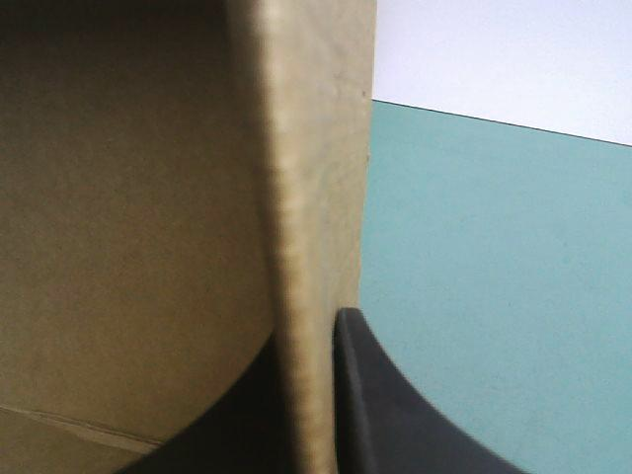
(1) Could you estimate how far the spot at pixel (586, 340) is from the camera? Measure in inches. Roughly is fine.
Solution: 17 inches.
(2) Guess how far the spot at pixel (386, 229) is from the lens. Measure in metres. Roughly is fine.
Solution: 0.48 metres.
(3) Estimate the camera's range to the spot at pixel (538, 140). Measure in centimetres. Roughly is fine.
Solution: 53 centimetres.
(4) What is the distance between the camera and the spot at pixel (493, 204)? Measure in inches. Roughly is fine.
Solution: 19 inches.
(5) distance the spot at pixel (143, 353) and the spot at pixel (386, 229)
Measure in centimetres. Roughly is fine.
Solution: 34 centimetres.
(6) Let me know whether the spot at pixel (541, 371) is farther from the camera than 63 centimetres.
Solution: Nope.
